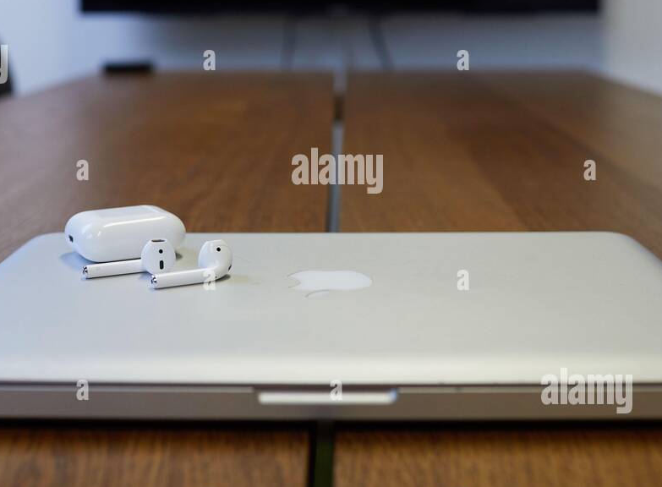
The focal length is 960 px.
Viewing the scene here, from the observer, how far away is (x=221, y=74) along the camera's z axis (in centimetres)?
233

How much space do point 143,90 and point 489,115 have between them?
0.79m

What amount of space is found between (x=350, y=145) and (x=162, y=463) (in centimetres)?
78

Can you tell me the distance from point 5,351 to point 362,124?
0.97m

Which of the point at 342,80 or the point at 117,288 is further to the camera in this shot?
the point at 342,80

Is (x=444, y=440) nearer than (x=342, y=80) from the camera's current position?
Yes

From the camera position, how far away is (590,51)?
11.2 feet

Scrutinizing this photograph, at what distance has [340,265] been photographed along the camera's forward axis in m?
0.46

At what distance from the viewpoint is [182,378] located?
0.34m

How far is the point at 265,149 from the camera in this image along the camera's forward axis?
1.07m

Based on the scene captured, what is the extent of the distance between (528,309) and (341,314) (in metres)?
0.08

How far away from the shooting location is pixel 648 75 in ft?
11.1

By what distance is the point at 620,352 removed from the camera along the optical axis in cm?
35

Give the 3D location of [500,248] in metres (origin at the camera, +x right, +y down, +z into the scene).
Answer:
(0.09, 0.00, 0.49)

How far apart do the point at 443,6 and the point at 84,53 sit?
1.28m

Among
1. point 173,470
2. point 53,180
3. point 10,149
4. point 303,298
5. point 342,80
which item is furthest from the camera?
point 342,80

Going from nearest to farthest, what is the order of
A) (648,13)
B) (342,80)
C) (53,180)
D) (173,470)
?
(173,470)
(53,180)
(342,80)
(648,13)

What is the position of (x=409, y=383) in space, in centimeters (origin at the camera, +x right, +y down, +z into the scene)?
(3, 5, 34)

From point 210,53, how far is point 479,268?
10.1ft

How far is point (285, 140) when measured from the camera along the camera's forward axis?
1136 millimetres

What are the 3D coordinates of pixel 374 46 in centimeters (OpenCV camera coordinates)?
(16, -71, 345)

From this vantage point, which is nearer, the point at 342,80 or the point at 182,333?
the point at 182,333

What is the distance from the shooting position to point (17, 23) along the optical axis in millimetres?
3395
